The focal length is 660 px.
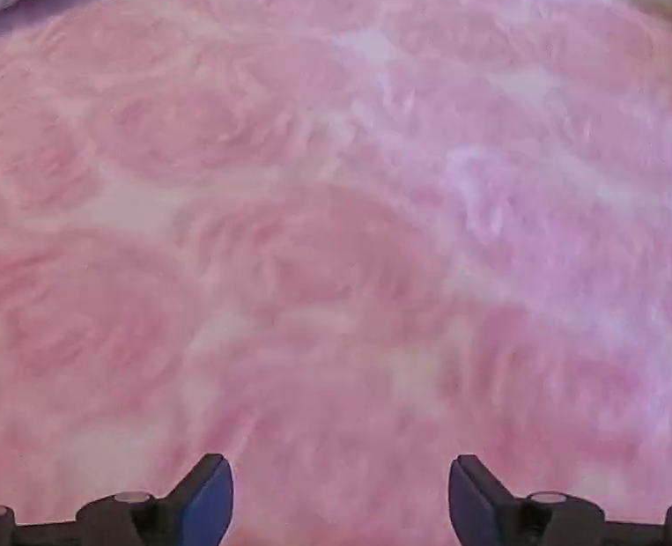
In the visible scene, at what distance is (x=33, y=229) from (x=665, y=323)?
0.317 metres

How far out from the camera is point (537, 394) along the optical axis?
0.262m

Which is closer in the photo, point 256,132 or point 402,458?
point 402,458

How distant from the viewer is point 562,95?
42.1 centimetres

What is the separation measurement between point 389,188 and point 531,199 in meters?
0.078

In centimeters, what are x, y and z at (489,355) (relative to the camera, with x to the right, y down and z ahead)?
(6.5, 3.5, 27.2)

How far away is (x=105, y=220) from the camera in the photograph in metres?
0.307

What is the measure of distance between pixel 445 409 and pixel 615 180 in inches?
8.02

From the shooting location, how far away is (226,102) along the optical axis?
0.379 m

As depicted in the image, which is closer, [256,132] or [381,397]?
[381,397]

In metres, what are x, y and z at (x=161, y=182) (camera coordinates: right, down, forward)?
(-0.090, -0.047, 0.329)

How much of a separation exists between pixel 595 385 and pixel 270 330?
0.472 ft

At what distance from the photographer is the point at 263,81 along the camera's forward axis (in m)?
0.397

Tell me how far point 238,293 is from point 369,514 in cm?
11.5

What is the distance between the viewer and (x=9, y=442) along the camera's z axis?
223 millimetres

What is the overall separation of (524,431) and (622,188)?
0.189 m

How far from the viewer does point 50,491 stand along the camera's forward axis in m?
0.212

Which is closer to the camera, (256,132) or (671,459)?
(671,459)

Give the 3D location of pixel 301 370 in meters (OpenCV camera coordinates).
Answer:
(-0.014, 0.039, 0.262)

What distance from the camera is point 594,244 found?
1.074 ft

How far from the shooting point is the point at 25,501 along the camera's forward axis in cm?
20.8
